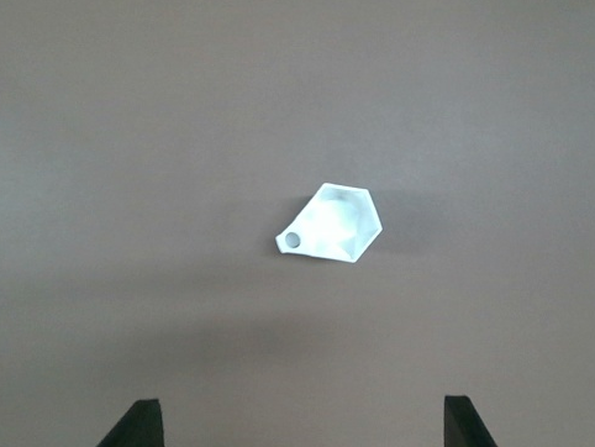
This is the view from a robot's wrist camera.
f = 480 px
camera-to-point x=183, y=443 distance (centimetres) = 61
real distance point x=120, y=68 to point x=379, y=157 (centimetres) = 34
3D dist point x=72, y=50 to point x=183, y=443 (centimetres) = 51
range to point x=274, y=4 (centimetres) = 59
